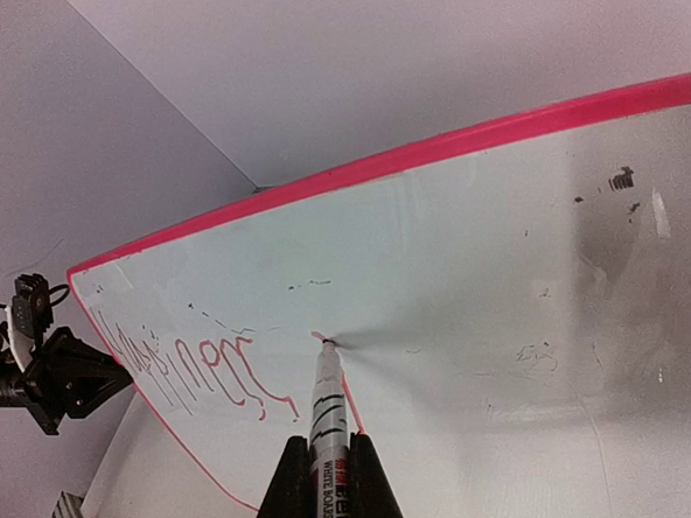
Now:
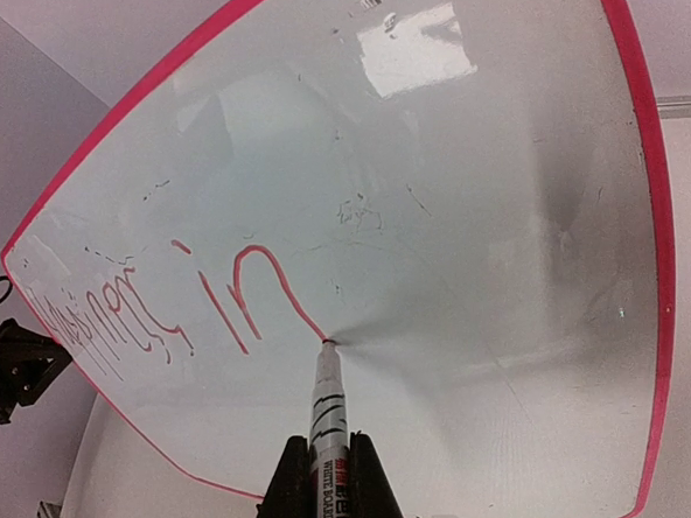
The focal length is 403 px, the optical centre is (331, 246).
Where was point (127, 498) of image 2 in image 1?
[159, 506]
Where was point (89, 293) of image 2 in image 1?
[179, 341]
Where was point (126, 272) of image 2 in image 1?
[239, 340]
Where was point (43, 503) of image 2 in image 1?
[64, 493]
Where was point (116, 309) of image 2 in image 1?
[211, 364]
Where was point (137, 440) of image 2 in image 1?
[175, 450]
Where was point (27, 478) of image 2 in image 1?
[52, 468]
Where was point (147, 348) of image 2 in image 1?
[239, 402]
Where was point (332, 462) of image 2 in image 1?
on the gripper
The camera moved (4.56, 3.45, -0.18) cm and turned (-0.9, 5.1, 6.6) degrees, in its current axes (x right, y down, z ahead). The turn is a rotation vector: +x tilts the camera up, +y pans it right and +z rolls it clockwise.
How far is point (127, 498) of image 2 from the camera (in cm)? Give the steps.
In image 1: (159, 506)
Lens distortion: too large to triangulate
Depth ≈ 43.8 cm
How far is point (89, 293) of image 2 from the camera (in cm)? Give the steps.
In image 1: (179, 341)
Lens distortion: too large to triangulate
Depth ≈ 21.3 cm
